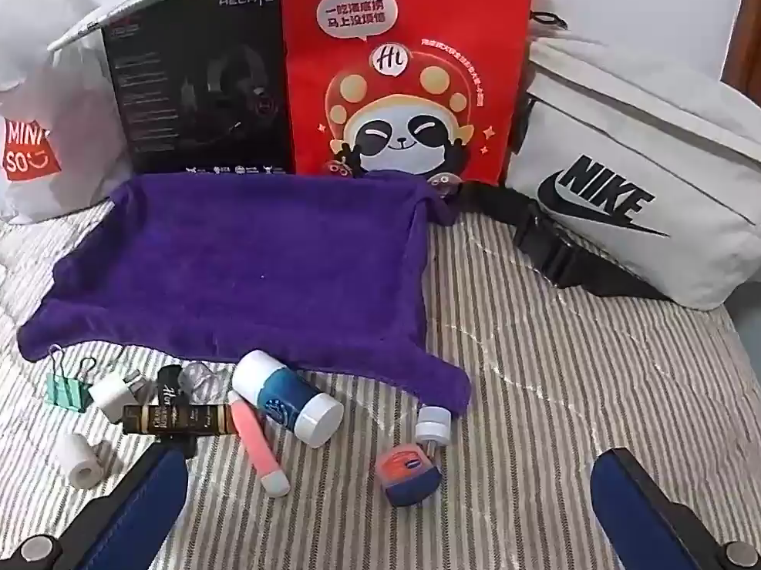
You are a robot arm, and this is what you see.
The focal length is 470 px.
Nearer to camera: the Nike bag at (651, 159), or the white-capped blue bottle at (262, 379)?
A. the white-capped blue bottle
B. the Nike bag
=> A
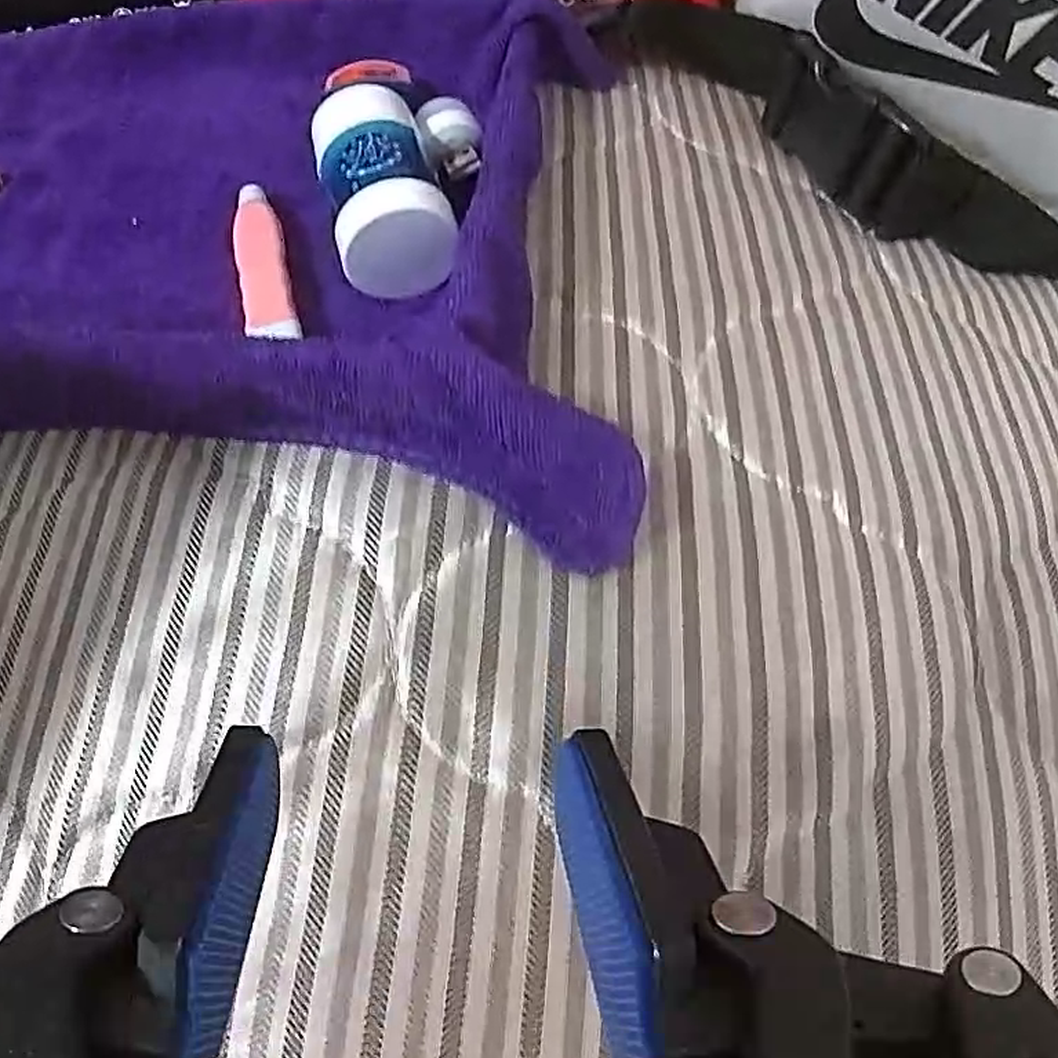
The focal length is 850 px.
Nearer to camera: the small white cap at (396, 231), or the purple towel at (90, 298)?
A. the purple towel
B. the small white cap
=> B
